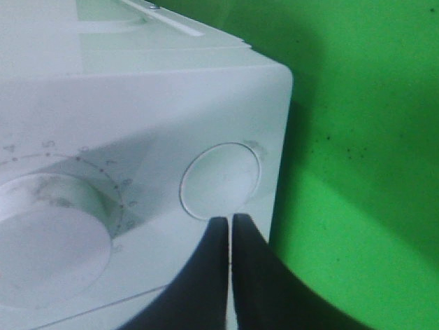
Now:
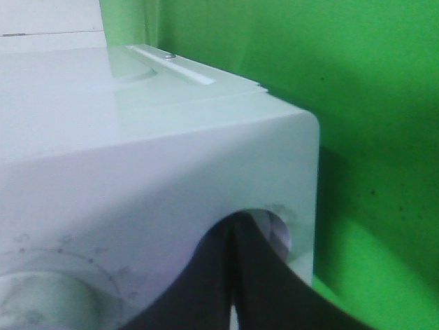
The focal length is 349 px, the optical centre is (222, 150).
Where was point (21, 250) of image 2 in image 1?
[47, 154]
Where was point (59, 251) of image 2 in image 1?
[77, 158]
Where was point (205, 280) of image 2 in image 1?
on the gripper
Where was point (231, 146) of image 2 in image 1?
[222, 87]
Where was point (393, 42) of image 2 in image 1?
[357, 14]
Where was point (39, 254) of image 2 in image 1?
[61, 160]
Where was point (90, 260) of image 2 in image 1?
[101, 170]
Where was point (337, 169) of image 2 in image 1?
[301, 119]
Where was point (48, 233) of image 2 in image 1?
[70, 143]
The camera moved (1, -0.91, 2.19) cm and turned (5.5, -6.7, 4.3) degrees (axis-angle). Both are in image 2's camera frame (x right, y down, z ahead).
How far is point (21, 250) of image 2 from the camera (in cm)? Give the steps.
In image 1: (47, 154)
Lens distortion: small
Without the rotation = (47, 154) rotated by (-5.5, 6.7, -4.3) degrees = (96, 198)
Parallax in x = 96 - 21 = 75 px
Pixels from centre = 96 - 222 = -126 px
Depth = (focal length * move right - pixels from centre * move ahead) / parallax = (349 * 1 - (-126) * 2.19) / 75 = (349 - (-275.94)) / 75 = 624.94 / 75 = 8.3 cm
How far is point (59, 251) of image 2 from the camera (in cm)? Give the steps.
In image 1: (77, 158)
Lens distortion: small
Without the rotation = (77, 158) rotated by (-5.5, 6.7, -4.3) degrees = (124, 200)
Parallax in x = 124 - 59 = 65 px
Pixels from centre = 124 - 222 = -98 px
Depth = (focal length * move right - pixels from centre * move ahead) / parallax = (349 * 1 - (-98) * 2.19) / 65 = (349 - (-214.62)) / 65 = 563.62 / 65 = 8.7 cm
